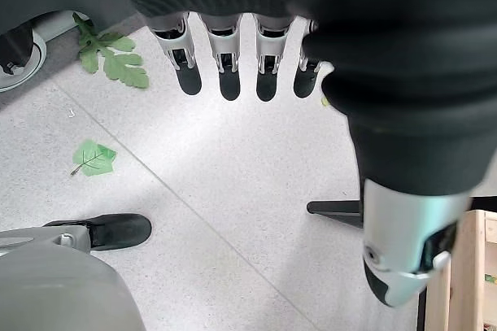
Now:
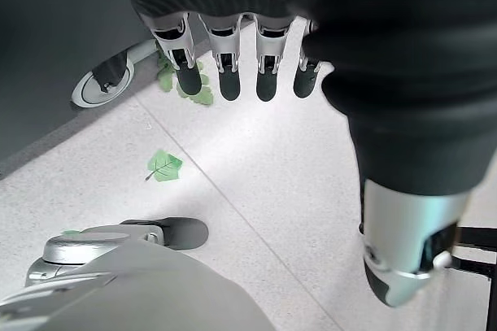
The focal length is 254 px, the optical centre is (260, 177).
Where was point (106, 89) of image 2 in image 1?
[10, 70]
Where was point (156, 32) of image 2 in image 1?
on the gripper
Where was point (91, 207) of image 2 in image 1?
[6, 210]
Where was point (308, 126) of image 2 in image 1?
[254, 110]
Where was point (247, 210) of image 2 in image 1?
[194, 199]
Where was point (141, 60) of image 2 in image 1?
[56, 37]
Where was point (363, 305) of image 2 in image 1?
[313, 280]
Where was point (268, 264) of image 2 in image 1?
[219, 253]
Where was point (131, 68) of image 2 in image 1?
[42, 45]
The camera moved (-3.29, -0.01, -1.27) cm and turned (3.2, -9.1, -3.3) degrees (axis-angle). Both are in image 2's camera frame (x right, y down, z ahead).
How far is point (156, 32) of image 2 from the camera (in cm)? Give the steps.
Same point in image 1: it moves with the camera, so can't triangulate
Depth ≈ 11.3 cm
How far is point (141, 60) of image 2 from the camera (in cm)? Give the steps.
Same point in image 1: (56, 37)
Lens distortion: small
Without the rotation = (56, 37) rotated by (-3.2, 9.1, 3.3) degrees = (126, 59)
Parallax in x = 126 − 141 = -15 px
Pixels from centre = 126 − 260 = -134 px
Depth = (focal length × move right − pixels from centre × move ahead) / parallax = (254 × (-3.29) − (-134) × (-1.27)) / (-15) = (-835.66 − 170.18) / (-15) = -1005.84 / (-15) = 67.1 cm
